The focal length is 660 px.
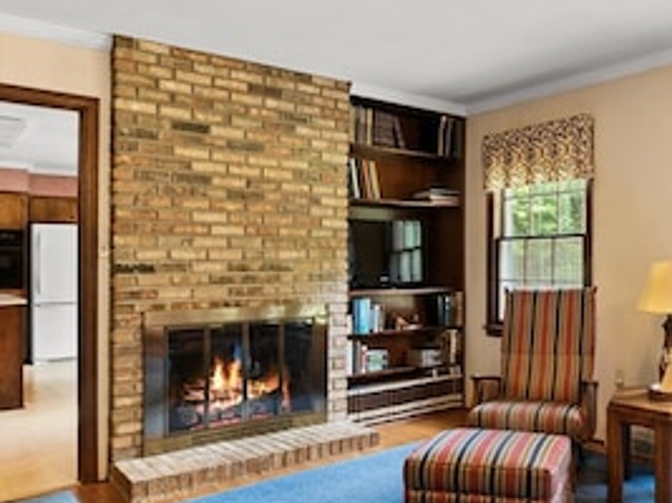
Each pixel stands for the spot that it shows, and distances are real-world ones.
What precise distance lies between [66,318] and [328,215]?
18.2 ft

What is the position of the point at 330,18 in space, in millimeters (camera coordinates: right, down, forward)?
(14, -1217, 3552)

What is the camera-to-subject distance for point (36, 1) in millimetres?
3676

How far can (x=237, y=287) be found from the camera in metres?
4.47

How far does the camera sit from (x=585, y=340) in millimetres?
3465

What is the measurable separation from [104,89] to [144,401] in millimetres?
1778

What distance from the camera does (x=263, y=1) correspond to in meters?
3.40

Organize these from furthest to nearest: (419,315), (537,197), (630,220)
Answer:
(419,315) > (537,197) > (630,220)

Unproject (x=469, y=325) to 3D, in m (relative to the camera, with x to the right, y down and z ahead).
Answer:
(1.11, 0.60, 5.25)

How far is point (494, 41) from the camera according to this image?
367 centimetres

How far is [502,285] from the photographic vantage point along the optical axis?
4.92m

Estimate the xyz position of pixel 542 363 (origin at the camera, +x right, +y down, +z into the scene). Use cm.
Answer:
(117, 64, 356)

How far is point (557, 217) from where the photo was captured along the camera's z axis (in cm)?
441

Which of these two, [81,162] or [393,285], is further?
[393,285]

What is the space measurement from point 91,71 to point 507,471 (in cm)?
315

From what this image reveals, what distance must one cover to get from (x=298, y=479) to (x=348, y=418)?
927 millimetres

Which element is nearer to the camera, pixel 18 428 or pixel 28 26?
pixel 28 26

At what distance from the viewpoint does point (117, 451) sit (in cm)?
419

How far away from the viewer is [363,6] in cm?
332

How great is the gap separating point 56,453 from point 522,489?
11.0 ft

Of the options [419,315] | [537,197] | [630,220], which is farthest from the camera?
[419,315]

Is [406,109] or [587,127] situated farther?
[406,109]

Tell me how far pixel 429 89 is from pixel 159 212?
2.00 meters
